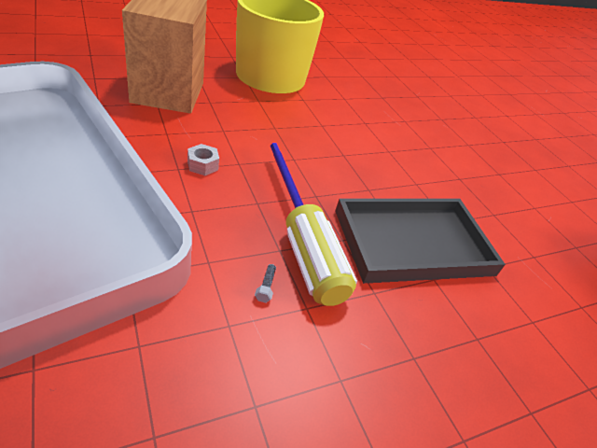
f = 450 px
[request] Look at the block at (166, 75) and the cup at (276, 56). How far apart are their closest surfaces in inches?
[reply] 1.2
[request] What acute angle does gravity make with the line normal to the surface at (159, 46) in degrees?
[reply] 90
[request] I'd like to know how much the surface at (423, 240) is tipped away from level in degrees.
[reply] 0
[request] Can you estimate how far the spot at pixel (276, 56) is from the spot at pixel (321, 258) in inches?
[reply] 8.4
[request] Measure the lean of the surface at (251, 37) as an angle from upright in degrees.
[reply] 3
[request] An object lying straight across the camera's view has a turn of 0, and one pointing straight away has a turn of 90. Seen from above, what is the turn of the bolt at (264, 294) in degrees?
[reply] 80
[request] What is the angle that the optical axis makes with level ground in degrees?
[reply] 42
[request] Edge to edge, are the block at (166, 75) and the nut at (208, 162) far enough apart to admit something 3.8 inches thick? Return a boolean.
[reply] False
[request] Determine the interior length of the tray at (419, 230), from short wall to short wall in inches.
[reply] 3.3
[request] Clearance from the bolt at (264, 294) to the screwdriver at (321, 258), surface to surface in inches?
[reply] 0.5
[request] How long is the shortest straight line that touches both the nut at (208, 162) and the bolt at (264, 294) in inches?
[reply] 3.5
